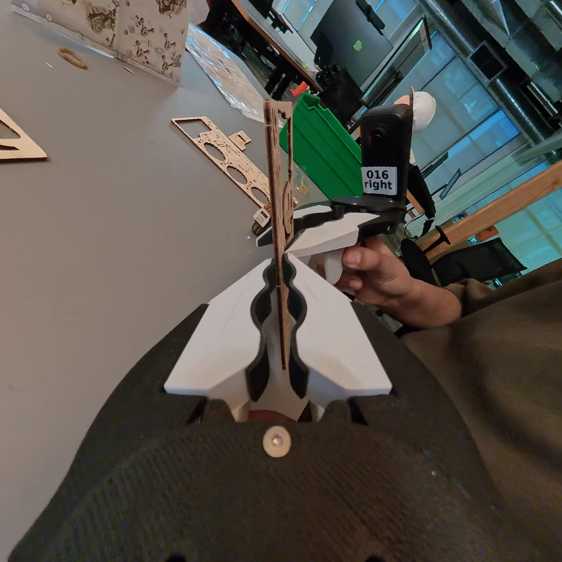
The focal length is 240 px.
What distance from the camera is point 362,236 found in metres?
0.193

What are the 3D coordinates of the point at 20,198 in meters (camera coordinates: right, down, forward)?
(-0.158, -0.050, 0.143)

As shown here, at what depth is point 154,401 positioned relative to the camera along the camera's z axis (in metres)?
0.061

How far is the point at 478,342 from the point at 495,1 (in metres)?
5.769

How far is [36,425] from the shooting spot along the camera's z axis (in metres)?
0.103

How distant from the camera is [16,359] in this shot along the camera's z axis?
109 mm

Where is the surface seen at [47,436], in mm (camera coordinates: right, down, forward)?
(-102, 68, 103)

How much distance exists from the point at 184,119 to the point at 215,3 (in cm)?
244.3

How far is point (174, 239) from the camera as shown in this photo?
0.204 meters

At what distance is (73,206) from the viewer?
0.162m

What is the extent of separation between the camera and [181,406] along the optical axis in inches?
2.38

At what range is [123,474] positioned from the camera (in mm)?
45

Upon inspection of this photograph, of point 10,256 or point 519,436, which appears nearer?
point 10,256

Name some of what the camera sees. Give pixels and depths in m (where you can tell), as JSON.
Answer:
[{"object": "green bin", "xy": [322, 152], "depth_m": 0.510}, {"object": "thin laser-cut wooden parts sheet", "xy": [278, 182]}, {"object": "wooden ring", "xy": [71, 57]}]

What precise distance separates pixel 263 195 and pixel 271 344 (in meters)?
0.235

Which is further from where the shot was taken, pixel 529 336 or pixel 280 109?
pixel 529 336

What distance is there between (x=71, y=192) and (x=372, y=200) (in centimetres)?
25.9

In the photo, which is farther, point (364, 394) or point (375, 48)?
point (375, 48)
